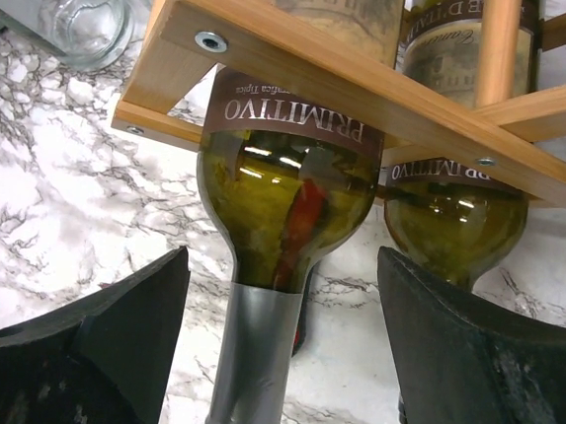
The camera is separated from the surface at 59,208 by 38.4 cm.
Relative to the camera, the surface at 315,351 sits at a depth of 29.5 cm.
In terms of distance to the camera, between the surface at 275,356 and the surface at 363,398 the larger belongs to the surface at 363,398.
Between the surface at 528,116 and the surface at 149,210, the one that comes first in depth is the surface at 528,116.
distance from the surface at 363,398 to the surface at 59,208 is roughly 32.7 cm
